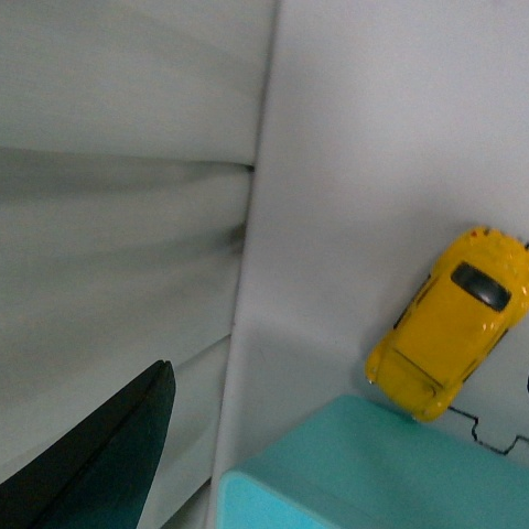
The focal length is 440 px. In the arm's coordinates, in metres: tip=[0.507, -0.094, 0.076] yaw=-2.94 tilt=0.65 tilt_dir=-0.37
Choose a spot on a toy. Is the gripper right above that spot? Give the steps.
Toy: at (457, 321)
Going straight down, the gripper lands at: (455, 282)
Error right in the image ≈ 0.003 m
Error up in the image ≈ -0.017 m
Image right, in the arm's axes = (cos(yaw), sin(yaw)) = (cos(-2.94), sin(-2.94)) = (-0.980, -0.200)
Image up, in the arm's axes = (-sin(yaw), cos(yaw)) = (0.200, -0.980)
Move = error right × image right + error up × image up = 0.003 × (-0.980, -0.200) + (-0.017) × (0.200, -0.980) = (-0.006, 0.016) m
New position = tip + move = (0.507, -0.094) + (-0.006, 0.016) = (0.501, -0.078) m
Distance to move = √((-0.006)² + 0.016²) = 0.017 m
Lined up (within 0.02 m)? 0.017 < 0.02, so yes
